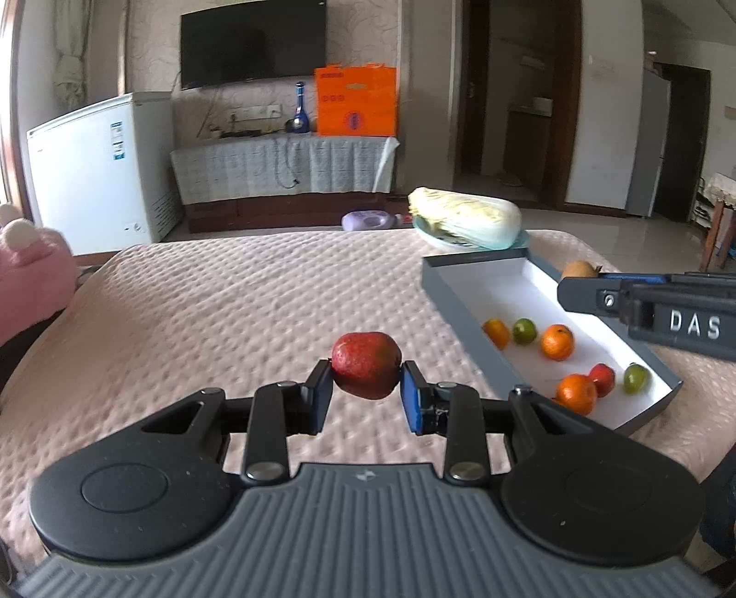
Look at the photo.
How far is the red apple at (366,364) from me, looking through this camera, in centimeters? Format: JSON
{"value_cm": 14}
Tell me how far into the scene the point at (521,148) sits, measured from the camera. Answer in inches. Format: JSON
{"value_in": 118}
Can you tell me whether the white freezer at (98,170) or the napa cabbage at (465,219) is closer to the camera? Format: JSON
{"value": "napa cabbage"}
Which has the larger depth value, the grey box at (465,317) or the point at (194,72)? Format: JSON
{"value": "point at (194,72)"}
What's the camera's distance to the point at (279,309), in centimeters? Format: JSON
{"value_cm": 40}
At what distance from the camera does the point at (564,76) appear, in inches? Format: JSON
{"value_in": 77}
